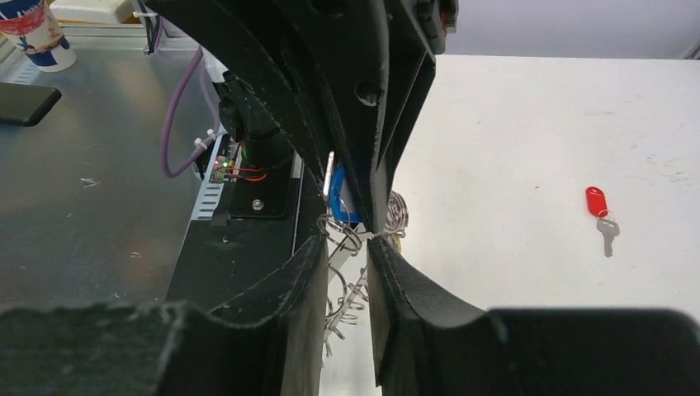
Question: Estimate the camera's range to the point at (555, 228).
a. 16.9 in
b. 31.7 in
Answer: a

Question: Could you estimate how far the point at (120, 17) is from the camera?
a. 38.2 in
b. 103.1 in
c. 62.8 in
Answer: a

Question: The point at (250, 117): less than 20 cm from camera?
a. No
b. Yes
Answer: a

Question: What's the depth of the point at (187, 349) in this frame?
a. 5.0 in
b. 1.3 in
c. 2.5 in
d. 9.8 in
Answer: b

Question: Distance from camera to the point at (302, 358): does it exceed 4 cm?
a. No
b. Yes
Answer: b

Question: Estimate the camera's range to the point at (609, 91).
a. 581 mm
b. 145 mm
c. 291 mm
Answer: a

